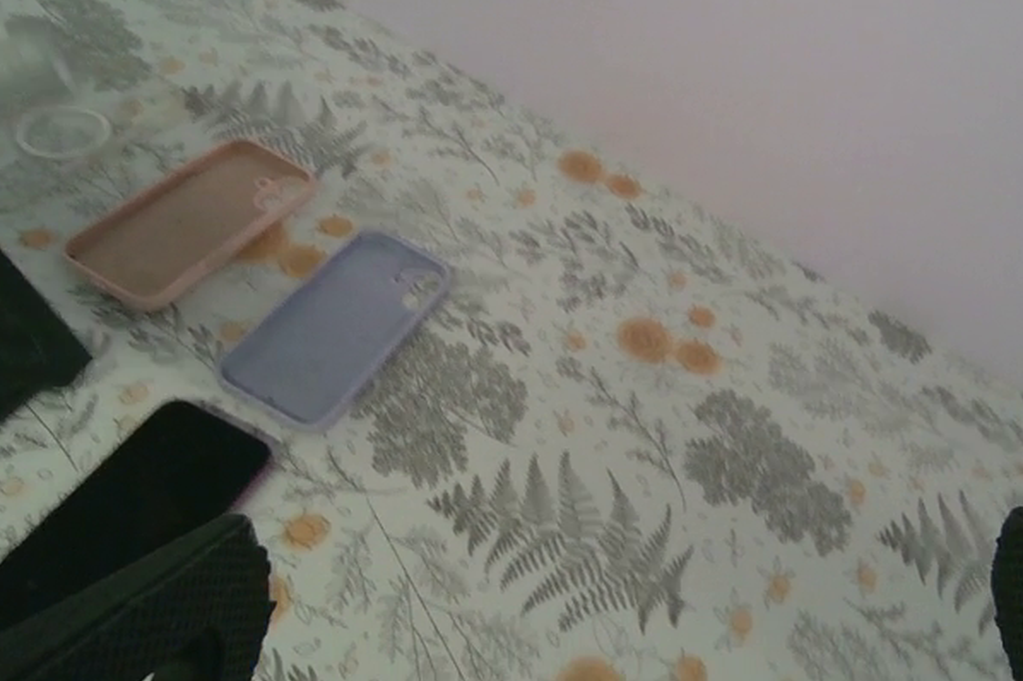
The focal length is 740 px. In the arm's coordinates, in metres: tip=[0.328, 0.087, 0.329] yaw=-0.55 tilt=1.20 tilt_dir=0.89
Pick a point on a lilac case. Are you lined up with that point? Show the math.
Lilac case: pixel (329, 334)
Spot straight below the gripper: below the image
Offset right in the image ≈ -0.112 m
Offset up in the image ≈ 0.253 m
Image right, in the arm's axes = (cos(yaw), sin(yaw)) = (cos(-0.55), sin(-0.55)) = (0.853, -0.523)
Image up, in the arm's axes = (-sin(yaw), cos(yaw)) = (0.523, 0.853)
Move = offset right * image right + offset up * image up = -0.112 * (0.853, -0.523) + 0.253 * (0.523, 0.853) = (0.037, 0.274) m
Goal = tip + move = (0.328, 0.087) + (0.037, 0.274) = (0.365, 0.361) m
Length of the move = sqrt(0.037^2 + 0.274^2) = 0.276 m
Lined up (within 0.02 m)? 0.276 >= 0.02, so no
